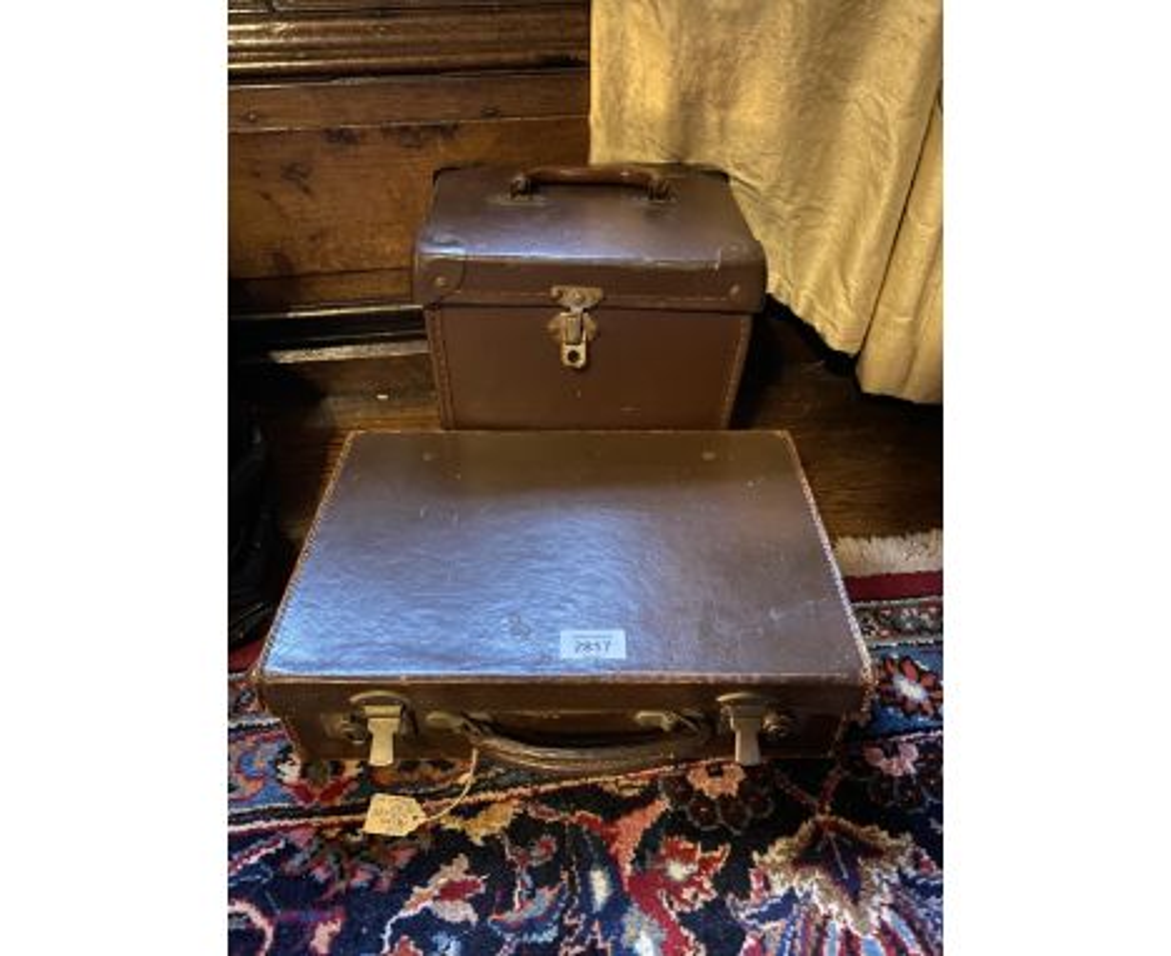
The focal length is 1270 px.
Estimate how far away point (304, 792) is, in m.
0.867
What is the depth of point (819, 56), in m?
1.046
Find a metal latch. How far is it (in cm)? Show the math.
Pixel: (574, 324)
Opposite edges: (574, 366), (576, 286)
Apparent size = √((576 - 574)² + (366 - 286)²) = 80 px
True size ≈ 5.8 cm
Depth = focal length · true size / apparent size = 1270 · 5.8 / 80 = 92.1 cm
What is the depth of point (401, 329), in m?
1.295
